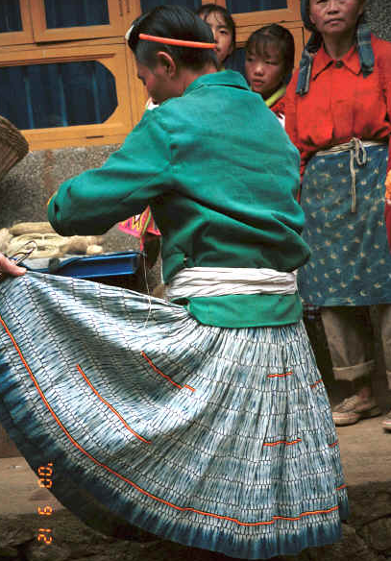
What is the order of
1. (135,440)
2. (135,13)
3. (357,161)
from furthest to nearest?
(135,13) → (357,161) → (135,440)

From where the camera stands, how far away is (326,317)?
346 centimetres

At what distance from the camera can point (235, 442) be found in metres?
1.78

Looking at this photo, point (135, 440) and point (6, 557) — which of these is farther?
point (6, 557)

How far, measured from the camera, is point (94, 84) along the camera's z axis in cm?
448

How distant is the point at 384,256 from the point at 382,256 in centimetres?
1

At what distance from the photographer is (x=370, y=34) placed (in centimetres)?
327

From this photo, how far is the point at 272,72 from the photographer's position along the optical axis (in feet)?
12.2

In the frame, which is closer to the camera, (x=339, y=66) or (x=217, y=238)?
(x=217, y=238)

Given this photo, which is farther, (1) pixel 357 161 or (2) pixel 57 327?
(1) pixel 357 161

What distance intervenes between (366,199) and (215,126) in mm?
1705

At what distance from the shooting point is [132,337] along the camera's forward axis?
70.5 inches

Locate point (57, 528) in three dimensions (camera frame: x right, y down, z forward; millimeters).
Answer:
(-517, 927, 2482)

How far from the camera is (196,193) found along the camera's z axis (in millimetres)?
1724

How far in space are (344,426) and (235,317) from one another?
1.74 metres

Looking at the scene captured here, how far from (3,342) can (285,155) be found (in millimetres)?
923

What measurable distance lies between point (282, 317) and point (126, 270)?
1394 mm

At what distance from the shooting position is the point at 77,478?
1742 mm

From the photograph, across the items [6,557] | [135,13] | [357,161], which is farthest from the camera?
[135,13]

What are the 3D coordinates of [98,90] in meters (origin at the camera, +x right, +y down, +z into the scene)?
(-0.66, -1.28, 4.49)

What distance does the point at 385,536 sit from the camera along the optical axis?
2589 mm

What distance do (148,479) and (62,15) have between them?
11.8 feet

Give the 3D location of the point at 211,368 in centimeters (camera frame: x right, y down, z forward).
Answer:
(4, 24, 178)
